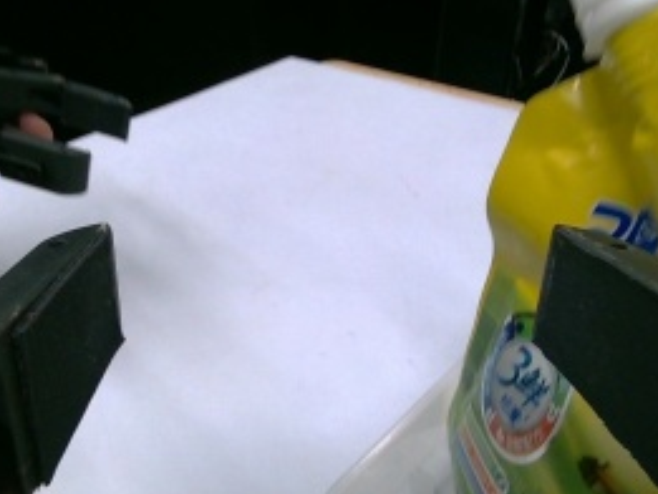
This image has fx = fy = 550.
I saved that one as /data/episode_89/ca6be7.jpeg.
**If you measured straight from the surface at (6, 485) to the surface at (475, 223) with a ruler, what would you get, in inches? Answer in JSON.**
{"result_in": 14.1}

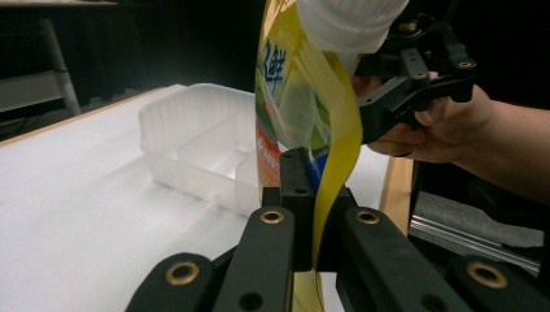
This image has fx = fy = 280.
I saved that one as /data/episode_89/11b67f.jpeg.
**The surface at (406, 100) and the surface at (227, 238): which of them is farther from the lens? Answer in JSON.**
{"result": "surface at (227, 238)"}

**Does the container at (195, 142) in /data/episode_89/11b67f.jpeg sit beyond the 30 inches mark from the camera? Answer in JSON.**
{"result": false}

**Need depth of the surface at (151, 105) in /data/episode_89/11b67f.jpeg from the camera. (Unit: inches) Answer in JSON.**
{"result_in": 13.2}

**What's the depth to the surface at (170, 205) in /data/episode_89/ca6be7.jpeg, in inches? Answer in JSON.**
{"result_in": 17.0}

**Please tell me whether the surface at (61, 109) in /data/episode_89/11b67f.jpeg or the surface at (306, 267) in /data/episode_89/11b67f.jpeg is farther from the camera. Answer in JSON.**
{"result": "surface at (61, 109) in /data/episode_89/11b67f.jpeg"}

